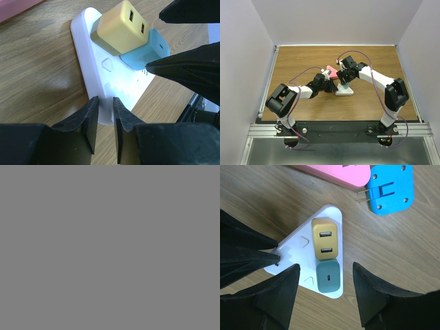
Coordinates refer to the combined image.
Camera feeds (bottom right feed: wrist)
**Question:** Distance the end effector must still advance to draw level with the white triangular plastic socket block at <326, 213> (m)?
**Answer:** Still 0.066 meters.

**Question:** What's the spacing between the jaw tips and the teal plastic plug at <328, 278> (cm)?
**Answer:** Distance is 1.7 centimeters.

